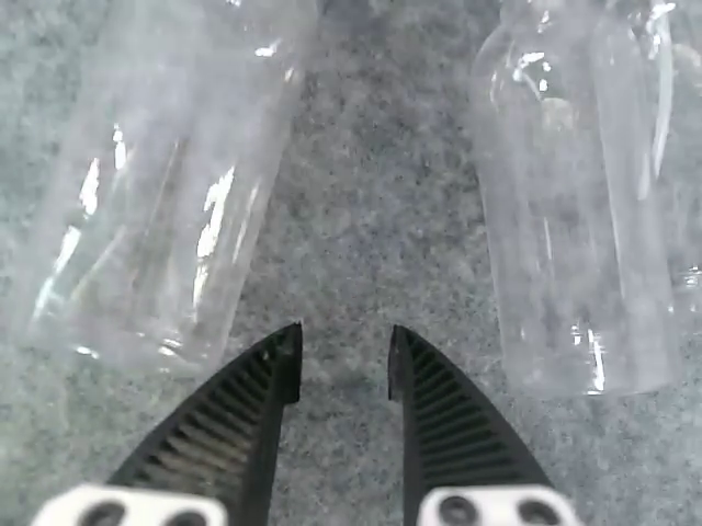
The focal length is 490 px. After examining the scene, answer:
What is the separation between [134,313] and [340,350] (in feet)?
0.178

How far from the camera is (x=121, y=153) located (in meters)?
0.126

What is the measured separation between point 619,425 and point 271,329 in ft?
0.369

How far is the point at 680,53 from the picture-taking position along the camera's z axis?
16.3 cm

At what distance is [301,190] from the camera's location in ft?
0.446

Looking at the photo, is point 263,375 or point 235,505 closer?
point 235,505

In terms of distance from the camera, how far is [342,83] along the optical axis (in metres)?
0.139

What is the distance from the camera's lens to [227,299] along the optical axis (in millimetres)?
131

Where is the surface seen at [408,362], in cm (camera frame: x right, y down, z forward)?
(1.1, 2.3, 11.7)

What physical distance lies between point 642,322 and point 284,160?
0.401 feet

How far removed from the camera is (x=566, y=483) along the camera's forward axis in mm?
151

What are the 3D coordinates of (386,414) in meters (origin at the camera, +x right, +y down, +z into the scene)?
(0.007, 0.042, 0.139)

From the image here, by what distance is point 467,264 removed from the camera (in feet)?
0.477

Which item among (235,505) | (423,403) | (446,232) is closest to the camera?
(235,505)

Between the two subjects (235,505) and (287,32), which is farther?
(287,32)

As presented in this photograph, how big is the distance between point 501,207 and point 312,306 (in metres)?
0.064

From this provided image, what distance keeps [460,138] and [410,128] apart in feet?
0.050

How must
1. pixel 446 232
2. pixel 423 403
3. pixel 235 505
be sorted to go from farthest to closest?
pixel 446 232 > pixel 423 403 > pixel 235 505

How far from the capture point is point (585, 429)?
6.02 inches

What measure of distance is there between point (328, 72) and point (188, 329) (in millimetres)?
80

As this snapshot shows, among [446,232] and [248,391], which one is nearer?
[248,391]

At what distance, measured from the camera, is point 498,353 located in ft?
0.481

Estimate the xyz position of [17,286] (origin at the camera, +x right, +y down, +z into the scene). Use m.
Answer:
(-0.083, 0.006, 0.120)
